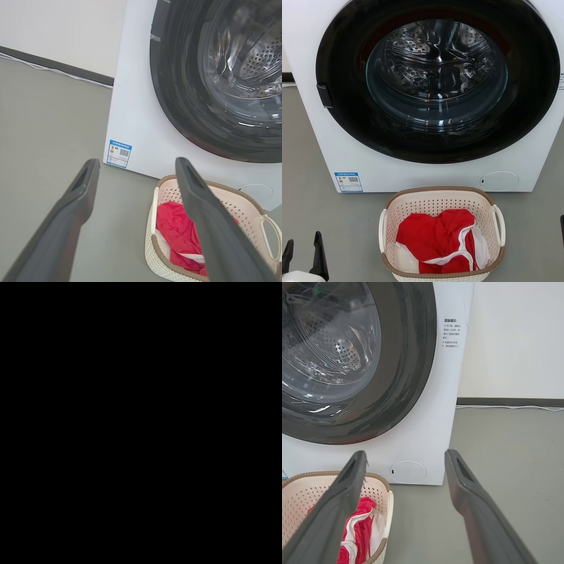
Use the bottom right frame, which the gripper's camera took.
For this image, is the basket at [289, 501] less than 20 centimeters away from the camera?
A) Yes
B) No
B
